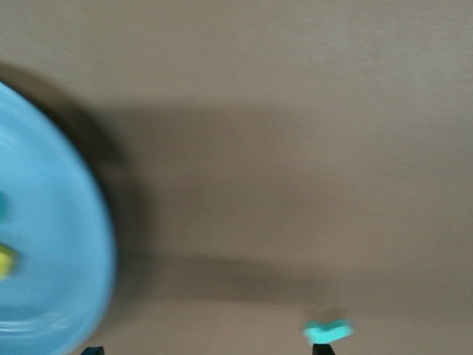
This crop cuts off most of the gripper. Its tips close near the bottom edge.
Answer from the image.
what's the side-to-side gap from the fingers to the round mid-blue plate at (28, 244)
I need it in centimetres. Use signs: + is left.
+12.2
Along the gripper's forward direction, how far do the fingertips have left to the round mid-blue plate, in centimetres?
6.4
In the gripper's own frame, where vertically is the round mid-blue plate compared with the gripper's line of pointing, in centimetres? Count down as positive.
-4.2
